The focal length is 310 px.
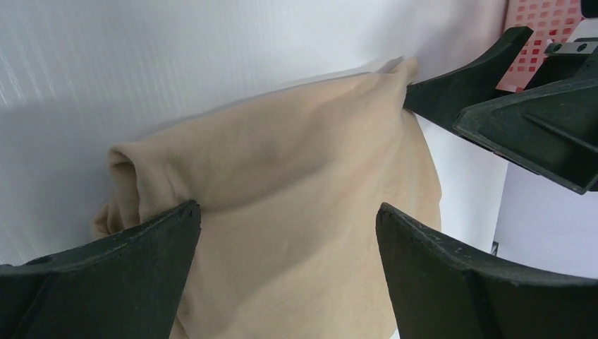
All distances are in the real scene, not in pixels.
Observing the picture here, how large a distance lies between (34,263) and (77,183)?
0.171 ft

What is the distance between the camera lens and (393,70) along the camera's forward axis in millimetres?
246

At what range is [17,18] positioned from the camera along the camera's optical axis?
0.318 ft

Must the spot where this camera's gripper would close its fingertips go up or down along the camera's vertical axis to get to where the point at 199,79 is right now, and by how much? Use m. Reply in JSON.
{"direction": "up", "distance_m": 0.060}

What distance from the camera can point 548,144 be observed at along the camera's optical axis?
0.171 meters

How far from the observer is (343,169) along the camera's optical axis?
204mm

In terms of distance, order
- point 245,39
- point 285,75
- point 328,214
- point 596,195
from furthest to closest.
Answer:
1. point 596,195
2. point 328,214
3. point 285,75
4. point 245,39

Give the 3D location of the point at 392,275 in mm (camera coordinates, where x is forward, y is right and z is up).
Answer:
(121, 38, -42)

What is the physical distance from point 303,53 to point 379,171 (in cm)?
10.7

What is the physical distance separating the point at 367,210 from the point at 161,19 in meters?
0.182

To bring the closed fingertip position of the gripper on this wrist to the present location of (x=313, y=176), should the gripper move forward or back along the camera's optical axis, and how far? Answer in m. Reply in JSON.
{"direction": "forward", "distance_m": 0.036}

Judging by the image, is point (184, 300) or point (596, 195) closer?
point (184, 300)

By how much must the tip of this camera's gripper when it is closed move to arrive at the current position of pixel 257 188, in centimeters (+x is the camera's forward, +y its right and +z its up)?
(1.5, -1.6, 0.8)

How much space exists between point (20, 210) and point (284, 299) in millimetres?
138

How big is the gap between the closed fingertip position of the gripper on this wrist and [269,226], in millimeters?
29

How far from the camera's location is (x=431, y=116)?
0.863 ft

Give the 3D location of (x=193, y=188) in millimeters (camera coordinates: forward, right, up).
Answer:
(139, -48, -8)

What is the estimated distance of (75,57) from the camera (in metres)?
0.108

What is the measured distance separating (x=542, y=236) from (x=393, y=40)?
0.668m

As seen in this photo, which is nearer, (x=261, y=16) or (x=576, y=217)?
(x=261, y=16)

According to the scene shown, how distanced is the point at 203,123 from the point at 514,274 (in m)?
0.127

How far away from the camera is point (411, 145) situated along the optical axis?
0.273 metres

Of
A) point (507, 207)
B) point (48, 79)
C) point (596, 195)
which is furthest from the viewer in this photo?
point (507, 207)

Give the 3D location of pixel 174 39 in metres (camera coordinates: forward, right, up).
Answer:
(0.130, -0.053, 0.057)

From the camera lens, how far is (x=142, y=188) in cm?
12.1

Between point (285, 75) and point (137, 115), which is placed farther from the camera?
point (285, 75)

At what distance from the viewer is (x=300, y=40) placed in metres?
0.177
